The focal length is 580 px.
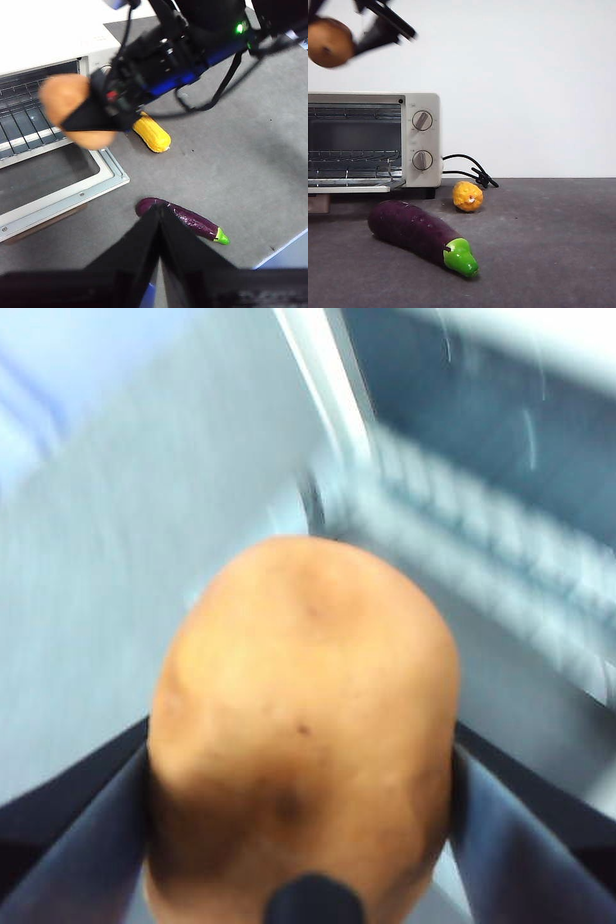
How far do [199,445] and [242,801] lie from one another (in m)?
0.468

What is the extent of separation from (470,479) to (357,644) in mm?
281

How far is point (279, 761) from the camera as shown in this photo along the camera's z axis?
8.6 cm

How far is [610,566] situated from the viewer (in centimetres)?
29.0

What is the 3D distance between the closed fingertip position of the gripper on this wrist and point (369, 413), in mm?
265

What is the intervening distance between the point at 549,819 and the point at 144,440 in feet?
1.725

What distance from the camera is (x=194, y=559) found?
46.4 centimetres

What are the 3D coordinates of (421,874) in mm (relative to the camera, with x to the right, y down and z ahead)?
(19, 44, 100)

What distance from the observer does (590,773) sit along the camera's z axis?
12.51 inches

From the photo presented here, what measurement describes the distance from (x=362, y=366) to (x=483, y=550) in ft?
0.440

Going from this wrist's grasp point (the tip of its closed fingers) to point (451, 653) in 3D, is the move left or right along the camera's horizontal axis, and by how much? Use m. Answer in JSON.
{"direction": "right", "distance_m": 0.026}

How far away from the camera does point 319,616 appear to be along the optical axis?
9.3cm

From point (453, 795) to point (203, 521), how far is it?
1.301 feet

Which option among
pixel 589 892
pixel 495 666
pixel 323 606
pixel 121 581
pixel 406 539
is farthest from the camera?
pixel 121 581

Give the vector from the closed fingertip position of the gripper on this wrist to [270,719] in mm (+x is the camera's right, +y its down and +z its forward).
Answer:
(-5, -10, -48)

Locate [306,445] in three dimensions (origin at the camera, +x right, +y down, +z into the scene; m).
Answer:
(-0.002, -0.139, 0.473)

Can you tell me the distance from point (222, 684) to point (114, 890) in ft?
0.138

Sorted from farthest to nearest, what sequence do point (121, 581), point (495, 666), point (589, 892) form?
point (121, 581), point (495, 666), point (589, 892)

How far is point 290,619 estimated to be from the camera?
9.1cm

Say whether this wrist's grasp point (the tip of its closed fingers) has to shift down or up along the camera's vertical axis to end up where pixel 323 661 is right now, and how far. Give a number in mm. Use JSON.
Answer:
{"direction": "up", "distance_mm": 18}

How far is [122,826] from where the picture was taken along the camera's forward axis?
10.0cm

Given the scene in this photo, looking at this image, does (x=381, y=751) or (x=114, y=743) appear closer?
(x=381, y=751)

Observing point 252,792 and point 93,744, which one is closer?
point 252,792

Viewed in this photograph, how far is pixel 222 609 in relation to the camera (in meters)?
0.095

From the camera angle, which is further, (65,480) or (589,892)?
(65,480)

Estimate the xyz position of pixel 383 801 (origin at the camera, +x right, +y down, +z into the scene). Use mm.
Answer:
(11, 28, 89)

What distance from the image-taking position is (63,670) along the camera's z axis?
46.0 centimetres
